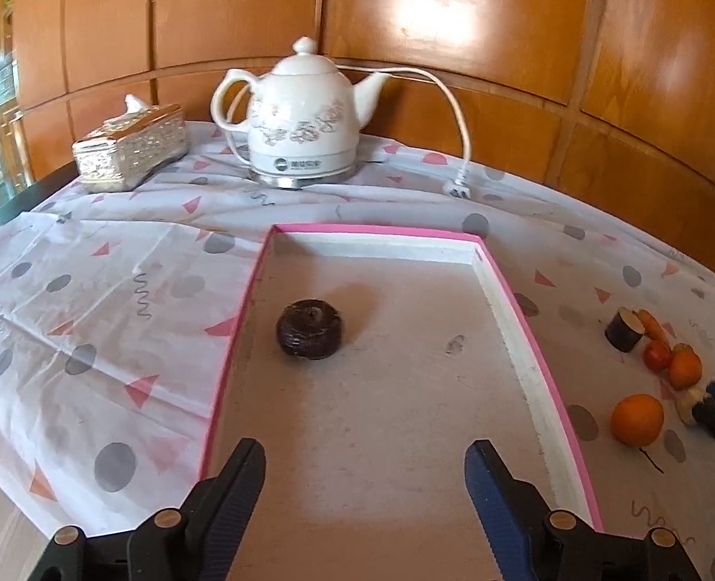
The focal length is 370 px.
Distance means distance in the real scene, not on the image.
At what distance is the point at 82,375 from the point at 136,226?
0.219 meters

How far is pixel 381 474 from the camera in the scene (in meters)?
0.176

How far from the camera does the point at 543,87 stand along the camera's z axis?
42.9cm

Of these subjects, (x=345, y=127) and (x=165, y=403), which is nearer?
(x=165, y=403)

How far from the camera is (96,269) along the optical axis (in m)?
0.315

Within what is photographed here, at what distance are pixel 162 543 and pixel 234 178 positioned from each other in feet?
1.617

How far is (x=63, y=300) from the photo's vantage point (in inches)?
10.82

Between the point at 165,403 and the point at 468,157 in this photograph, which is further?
the point at 468,157

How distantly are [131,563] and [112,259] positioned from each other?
0.364 metres

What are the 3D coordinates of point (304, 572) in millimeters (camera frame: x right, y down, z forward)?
(-25, 126, 131)

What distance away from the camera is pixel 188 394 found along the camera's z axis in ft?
0.682

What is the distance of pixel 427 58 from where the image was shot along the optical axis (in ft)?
1.528

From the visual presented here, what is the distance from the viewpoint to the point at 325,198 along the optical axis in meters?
0.407

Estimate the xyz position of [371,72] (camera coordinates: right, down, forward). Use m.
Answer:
(0.020, -0.341, 0.504)

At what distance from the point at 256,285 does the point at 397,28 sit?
451 mm

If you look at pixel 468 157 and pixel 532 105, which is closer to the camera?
pixel 468 157

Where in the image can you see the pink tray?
(524, 318)

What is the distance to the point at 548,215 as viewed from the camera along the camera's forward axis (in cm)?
46.1
